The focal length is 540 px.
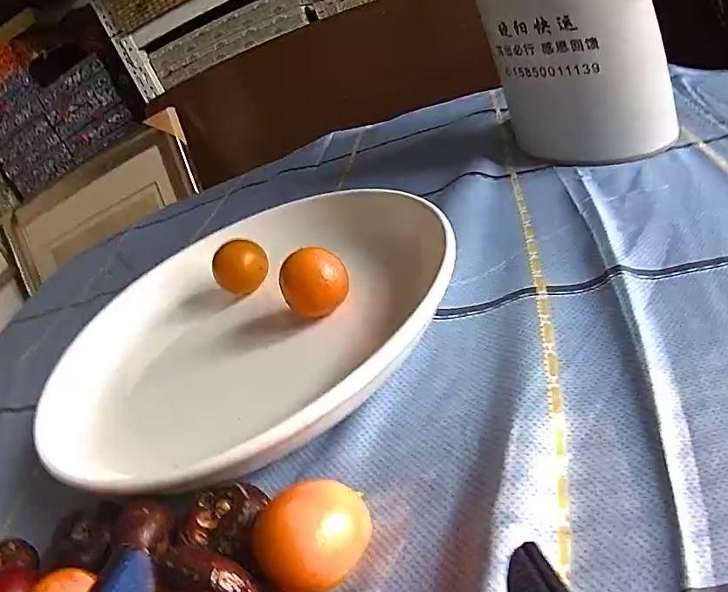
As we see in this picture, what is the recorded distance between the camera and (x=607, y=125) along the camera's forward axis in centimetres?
35.1

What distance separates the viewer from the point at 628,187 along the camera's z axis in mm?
327

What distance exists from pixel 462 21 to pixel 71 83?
3.363 feet

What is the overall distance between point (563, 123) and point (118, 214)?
120.1 cm

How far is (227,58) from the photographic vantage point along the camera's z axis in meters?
1.188

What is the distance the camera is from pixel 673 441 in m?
0.162

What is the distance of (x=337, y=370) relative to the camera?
25.5 centimetres

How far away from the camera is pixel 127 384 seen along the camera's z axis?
0.322 meters

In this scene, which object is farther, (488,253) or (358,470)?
(488,253)

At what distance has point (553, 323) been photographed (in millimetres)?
237

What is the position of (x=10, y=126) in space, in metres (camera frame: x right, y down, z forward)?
(-1.042, -0.578, 1.326)

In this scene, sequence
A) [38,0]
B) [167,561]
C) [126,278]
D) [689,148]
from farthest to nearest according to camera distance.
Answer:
1. [38,0]
2. [126,278]
3. [689,148]
4. [167,561]

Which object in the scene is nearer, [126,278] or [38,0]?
[126,278]

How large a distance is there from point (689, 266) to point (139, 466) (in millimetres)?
291

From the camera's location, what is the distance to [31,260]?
4.470 feet

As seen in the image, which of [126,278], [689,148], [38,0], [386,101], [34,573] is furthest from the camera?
[38,0]

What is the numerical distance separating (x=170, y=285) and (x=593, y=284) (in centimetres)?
29.1

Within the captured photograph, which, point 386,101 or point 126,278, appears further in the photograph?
point 386,101

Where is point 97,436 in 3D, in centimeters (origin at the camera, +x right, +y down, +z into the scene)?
(-15.0, 7.4, 26.8)

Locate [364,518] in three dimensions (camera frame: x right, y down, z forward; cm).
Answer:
(0.1, 7.2, 16.6)

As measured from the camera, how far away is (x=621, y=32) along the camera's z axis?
0.314 metres

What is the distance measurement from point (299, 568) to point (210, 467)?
52 mm

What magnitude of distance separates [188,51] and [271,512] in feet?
4.242
